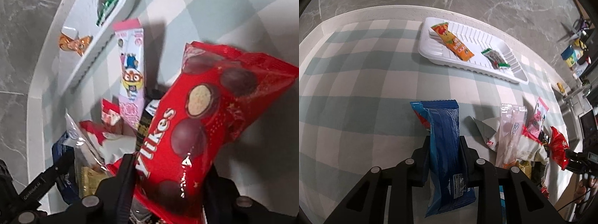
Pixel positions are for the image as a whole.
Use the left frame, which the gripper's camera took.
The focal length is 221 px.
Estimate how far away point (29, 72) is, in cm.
62.1
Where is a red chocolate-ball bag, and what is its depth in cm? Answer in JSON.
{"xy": [201, 114], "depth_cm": 9.7}
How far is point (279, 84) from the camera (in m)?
0.10
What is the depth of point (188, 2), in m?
0.19
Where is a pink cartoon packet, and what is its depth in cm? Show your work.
Pixel: (131, 74)
Edges: (128, 19), (135, 128)
Span in pixels = sqrt((135 - 128)^2 + (128 - 19)^2) = 109 px
True span ≈ 10.4 cm
Distance = focal length * true span / span in pixels = 221 * 10.4 / 109 = 21.1 cm
